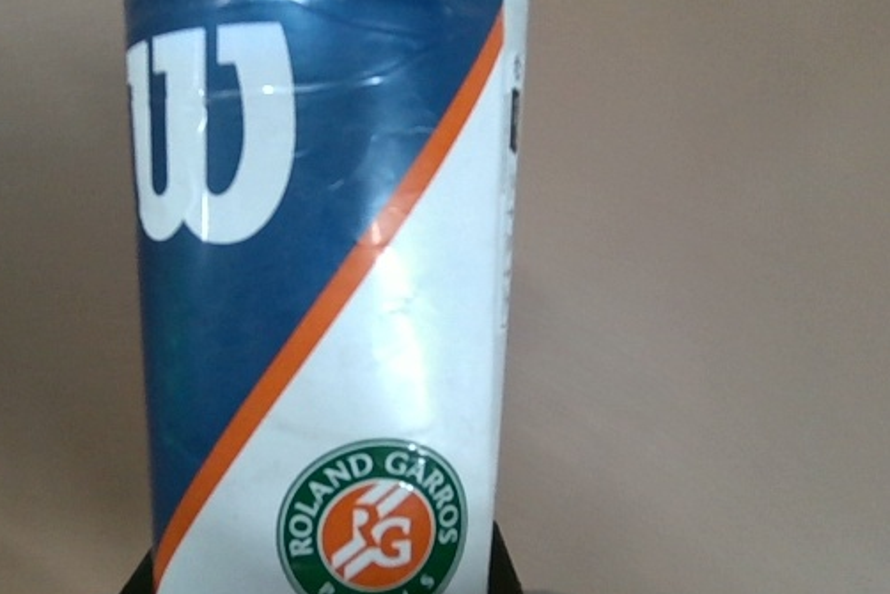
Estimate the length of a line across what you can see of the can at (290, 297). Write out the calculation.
True size ≈ 5.6 cm
Opposite edges: (142, 297), (506, 297)
Apparent size = 506 − 142 = 364 px
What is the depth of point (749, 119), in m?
0.326
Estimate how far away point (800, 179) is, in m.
0.333
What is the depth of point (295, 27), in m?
0.088
